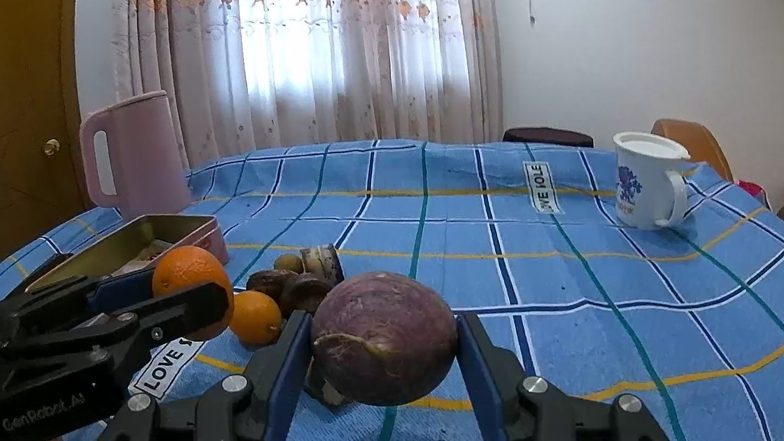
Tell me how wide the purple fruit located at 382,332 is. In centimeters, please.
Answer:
Approx. 4.7 cm.
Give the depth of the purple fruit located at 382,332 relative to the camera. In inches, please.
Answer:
Approx. 3.6 in.
